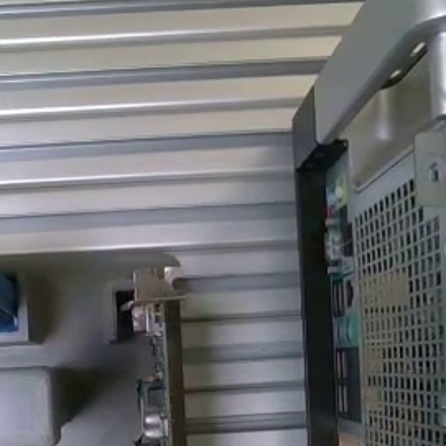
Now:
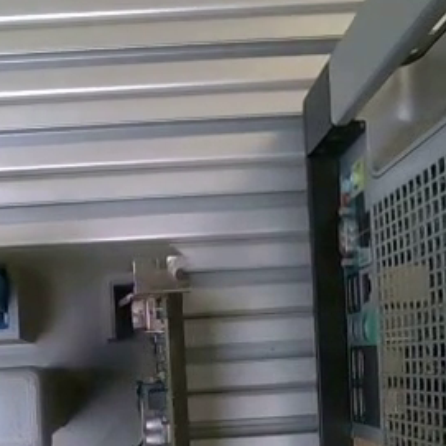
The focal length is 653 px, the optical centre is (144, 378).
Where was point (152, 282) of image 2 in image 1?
[151, 290]
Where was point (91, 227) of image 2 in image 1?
[94, 237]
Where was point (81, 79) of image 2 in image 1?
[85, 98]
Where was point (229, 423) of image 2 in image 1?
[224, 419]
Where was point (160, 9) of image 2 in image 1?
[159, 32]
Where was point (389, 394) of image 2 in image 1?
[369, 391]
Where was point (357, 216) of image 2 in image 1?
[342, 227]
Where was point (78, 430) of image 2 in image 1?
[83, 425]
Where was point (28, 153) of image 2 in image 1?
[36, 167]
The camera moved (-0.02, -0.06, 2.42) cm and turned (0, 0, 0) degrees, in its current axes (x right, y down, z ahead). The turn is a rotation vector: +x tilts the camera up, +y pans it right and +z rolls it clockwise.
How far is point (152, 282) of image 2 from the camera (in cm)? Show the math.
In image 1: (151, 290)
Lens distortion: small
Without the rotation = (151, 290) rotated by (0, 0, 0) degrees = (151, 290)
Parallax in y = 290 - 282 = 8 px, too small to triangulate
Estimated depth ≈ 21.5 cm
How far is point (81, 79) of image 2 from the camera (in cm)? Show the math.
In image 1: (85, 98)
Lens distortion: small
Without the rotation = (85, 98) rotated by (0, 0, 0) degrees = (85, 98)
Parallax in y = 98 - 79 = 19 px
Pixels from centre = 98 - 378 = -280 px
Depth = (focal length × move down - pixels from centre × move ahead) / parallax = (653 × (-0.06) - (-280) × 2.42) / 19 = (-39.18 - (-677.6)) / 19 = 638.42 / 19 = 33.6 cm
